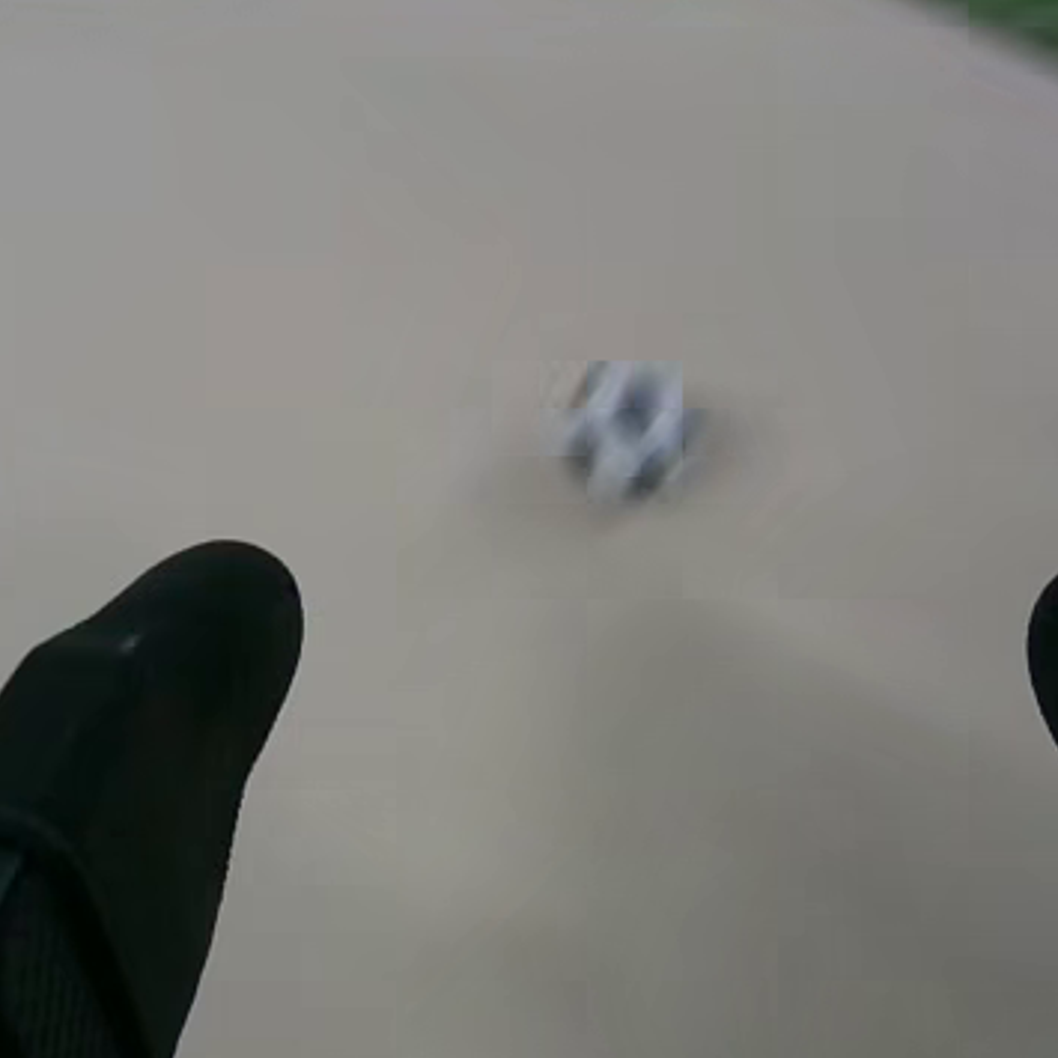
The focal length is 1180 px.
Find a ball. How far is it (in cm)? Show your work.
Pixel: (624, 421)
Endpoints: (569, 425), (687, 438)
Apparent size = sqrt((687 - 569)^2 + (438 - 425)^2) = 119 px
True size ≈ 2.1 cm
Depth = focal length * true size / apparent size = 1180 * 2.1 / 119 = 20.8 cm
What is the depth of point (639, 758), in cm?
15.4
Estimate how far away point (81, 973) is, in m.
0.065
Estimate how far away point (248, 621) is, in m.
0.094
